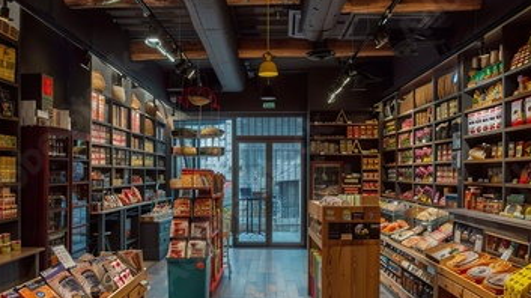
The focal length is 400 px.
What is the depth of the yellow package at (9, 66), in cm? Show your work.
Edges: (10, 47), (9, 80)
Real span: about 34.8 cm
Span in pixels = sqrt((10 - 9)^2 + (80 - 47)^2) = 33 px
Depth = focal length * real span / span in pixels = 400 * 34.8 / 33 = 421.8 cm
